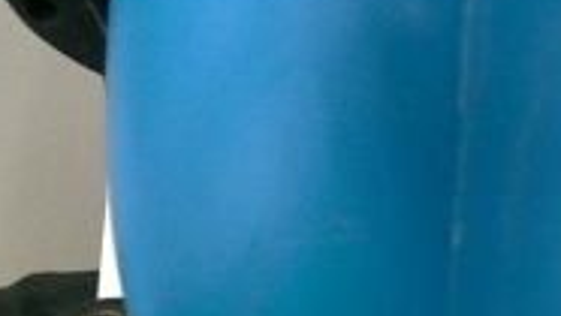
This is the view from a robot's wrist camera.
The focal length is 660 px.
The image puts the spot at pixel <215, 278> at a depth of 0.060 m.
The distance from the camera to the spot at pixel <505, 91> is 0.050 m.
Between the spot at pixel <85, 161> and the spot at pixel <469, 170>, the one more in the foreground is the spot at pixel <469, 170>.
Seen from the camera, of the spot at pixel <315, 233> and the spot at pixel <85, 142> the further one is the spot at pixel <85, 142>.
